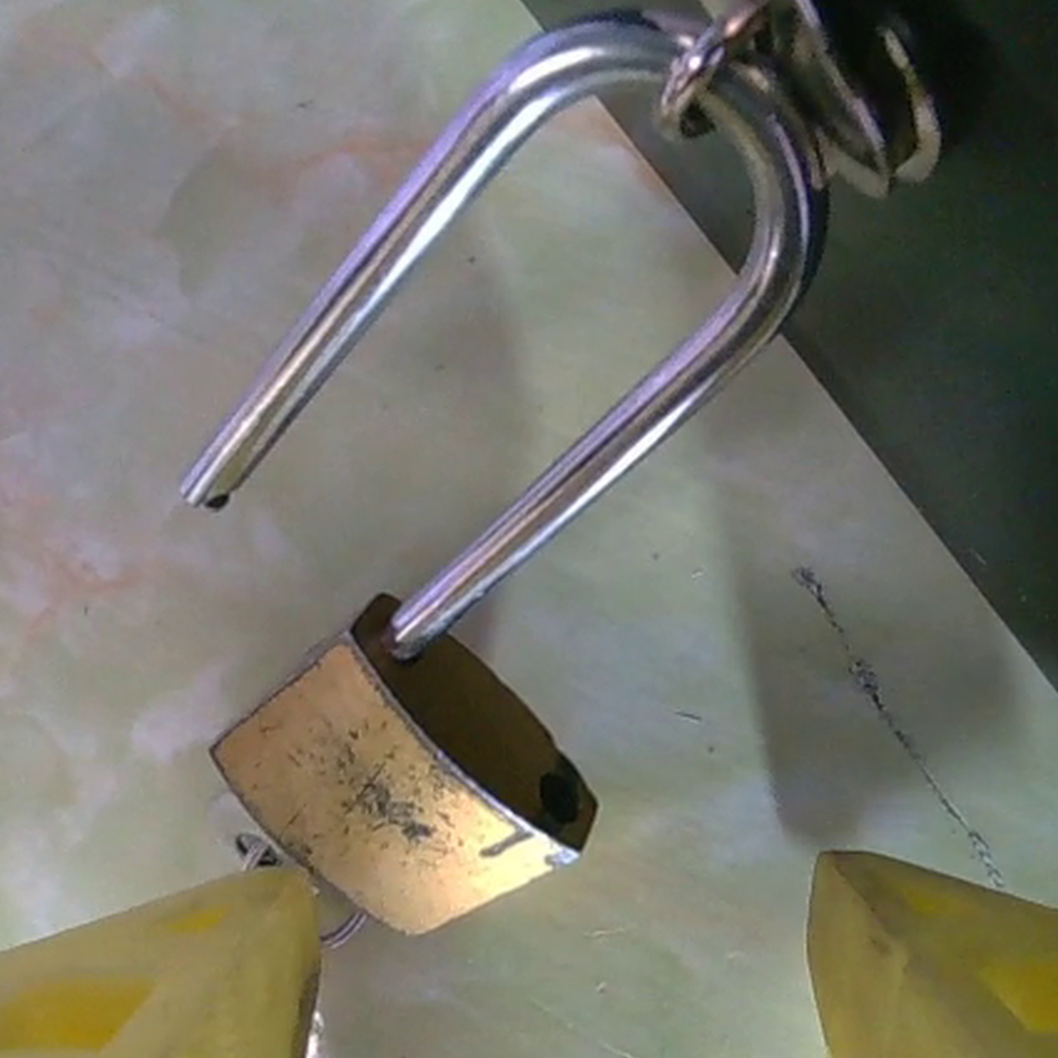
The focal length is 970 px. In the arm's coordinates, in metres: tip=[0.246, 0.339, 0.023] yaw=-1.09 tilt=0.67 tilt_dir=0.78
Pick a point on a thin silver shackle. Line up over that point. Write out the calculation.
Thin silver shackle: at (618, 51)
Spot straight below the gripper: (587, 886)
Offset right in the picture ≈ 0.015 m
Offset up in the picture ≈ 0.059 m
Picture right, in the arm's axes = (cos(yaw), sin(yaw)) = (cos(-1.09), sin(-1.09)) = (0.462, -0.887)
Picture up, in the arm's axes = (-sin(yaw), cos(yaw)) = (0.887, 0.462)
Move = offset right × picture right + offset up × picture up = 0.015 × (0.462, -0.887) + 0.059 × (0.887, 0.462) = (0.059, 0.014) m
Goal = tip + move = (0.246, 0.339) + (0.059, 0.014) = (0.305, 0.353) m
Length of the move = √(0.059² + 0.014²) = 0.061 m
Lined up already (within 0.02 m)? 0.061 ≥ 0.02, so no
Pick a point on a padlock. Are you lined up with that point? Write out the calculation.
Padlock: at (392, 767)
Spot straight below the gripper: (587, 886)
Offset right in the picture ≈ -0.012 m
Offset up in the picture ≈ 0.014 m
Picture right, in the arm's axes = (cos(yaw), sin(yaw)) = (cos(-1.09), sin(-1.09)) = (0.462, -0.887)
Picture up, in the arm's axes = (-sin(yaw), cos(yaw)) = (0.887, 0.462)
Move = offset right × picture right + offset up × picture up = -0.012 × (0.462, -0.887) + 0.014 × (0.887, 0.462) = (0.007, 0.017) m
Goal = tip + move = (0.246, 0.339) + (0.007, 0.017) = (0.253, 0.356) m
Length of the move = √(0.007² + 0.017²) = 0.018 m
Lined up (within 0.02 m)? 0.018 < 0.02, so yes
